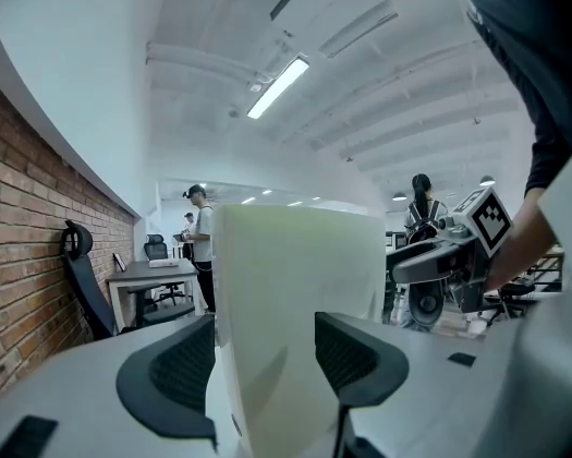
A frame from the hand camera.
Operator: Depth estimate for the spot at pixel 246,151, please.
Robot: 130.7 in.
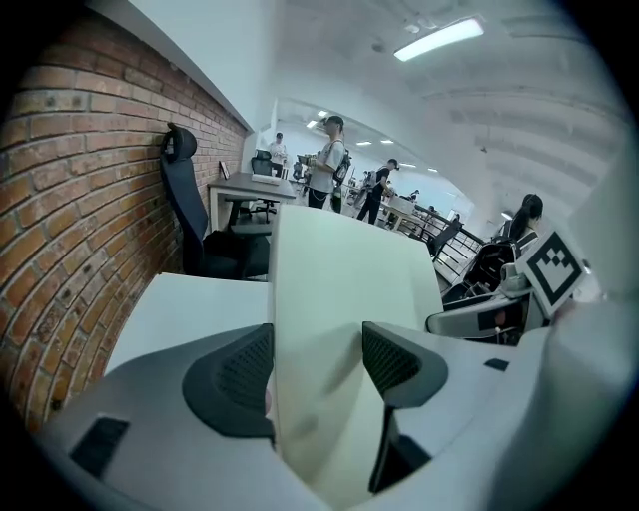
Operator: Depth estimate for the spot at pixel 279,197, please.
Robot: 51.1 in.
